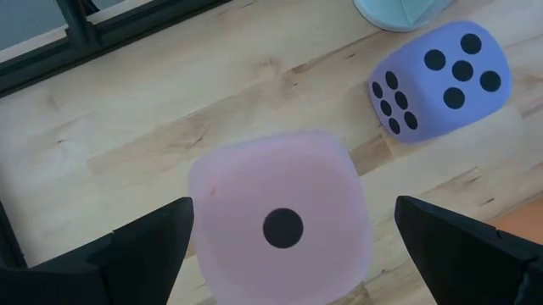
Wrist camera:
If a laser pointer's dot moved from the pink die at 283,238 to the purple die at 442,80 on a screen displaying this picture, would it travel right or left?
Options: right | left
right

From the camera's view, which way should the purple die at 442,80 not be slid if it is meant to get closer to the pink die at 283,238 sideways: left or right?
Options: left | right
right

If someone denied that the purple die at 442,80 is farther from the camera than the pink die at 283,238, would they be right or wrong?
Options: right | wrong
wrong

